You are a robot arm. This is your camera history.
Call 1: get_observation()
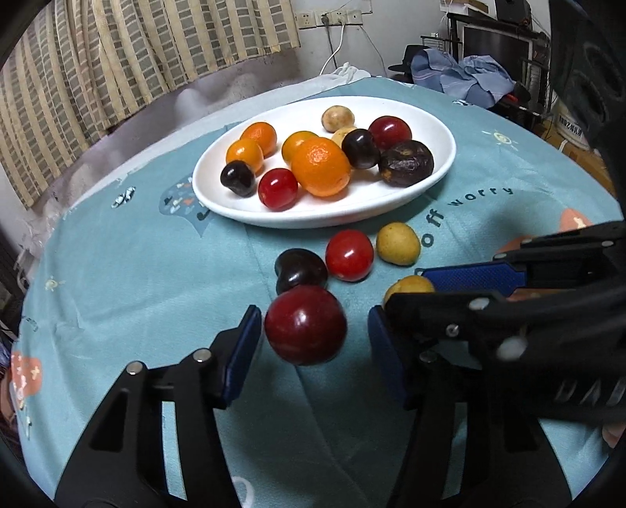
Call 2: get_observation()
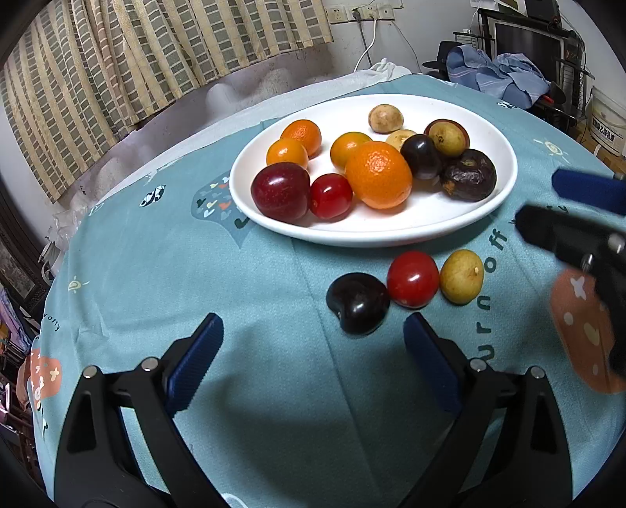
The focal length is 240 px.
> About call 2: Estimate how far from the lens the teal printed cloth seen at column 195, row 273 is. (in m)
Maybe 0.173 m.
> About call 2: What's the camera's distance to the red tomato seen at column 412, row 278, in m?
It's 0.108 m away.
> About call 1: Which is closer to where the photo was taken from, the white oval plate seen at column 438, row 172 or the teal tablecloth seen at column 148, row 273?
It looks like the white oval plate is nearer.
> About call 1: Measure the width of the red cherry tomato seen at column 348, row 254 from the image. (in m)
About 0.028 m across.
